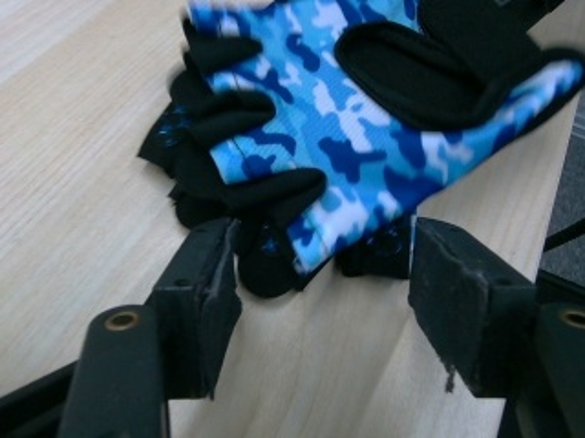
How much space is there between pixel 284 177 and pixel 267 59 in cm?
4.3

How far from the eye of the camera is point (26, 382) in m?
0.098

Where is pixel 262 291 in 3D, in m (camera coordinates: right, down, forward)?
(-0.008, 0.020, 0.112)

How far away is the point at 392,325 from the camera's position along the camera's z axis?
11.3cm

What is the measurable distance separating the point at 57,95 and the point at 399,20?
12.3 centimetres

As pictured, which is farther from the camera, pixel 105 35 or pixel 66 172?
pixel 105 35

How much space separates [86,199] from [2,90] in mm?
60

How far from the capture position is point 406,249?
10.7cm

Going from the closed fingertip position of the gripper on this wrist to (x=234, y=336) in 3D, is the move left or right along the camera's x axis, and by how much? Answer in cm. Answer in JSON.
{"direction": "left", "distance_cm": 2.5}

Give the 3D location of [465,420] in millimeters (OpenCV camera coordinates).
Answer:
(45, 53, 102)

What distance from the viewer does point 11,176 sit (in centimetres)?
12.5

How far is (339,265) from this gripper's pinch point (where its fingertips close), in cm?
1.0

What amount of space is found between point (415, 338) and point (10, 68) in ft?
0.559

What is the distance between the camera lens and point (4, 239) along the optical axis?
0.115 metres

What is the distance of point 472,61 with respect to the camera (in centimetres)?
11.7

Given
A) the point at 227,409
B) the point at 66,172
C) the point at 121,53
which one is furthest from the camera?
the point at 121,53

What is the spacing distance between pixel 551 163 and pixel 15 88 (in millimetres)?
199

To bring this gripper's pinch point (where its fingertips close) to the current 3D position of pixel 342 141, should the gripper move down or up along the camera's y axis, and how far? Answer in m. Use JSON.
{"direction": "up", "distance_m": 0.029}

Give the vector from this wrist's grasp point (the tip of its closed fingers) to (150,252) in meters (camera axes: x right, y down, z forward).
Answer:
(-0.051, 0.002, 0.003)

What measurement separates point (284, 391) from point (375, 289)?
0.128 feet

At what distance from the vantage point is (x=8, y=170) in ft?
0.413

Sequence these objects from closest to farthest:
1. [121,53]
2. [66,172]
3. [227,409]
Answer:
1. [227,409]
2. [66,172]
3. [121,53]

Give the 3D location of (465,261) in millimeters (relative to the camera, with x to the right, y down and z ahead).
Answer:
(34, 8, 77)

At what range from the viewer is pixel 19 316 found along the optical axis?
0.105 m

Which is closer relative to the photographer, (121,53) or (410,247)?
(410,247)

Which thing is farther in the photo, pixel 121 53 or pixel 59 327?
pixel 121 53

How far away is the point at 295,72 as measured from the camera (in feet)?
0.403
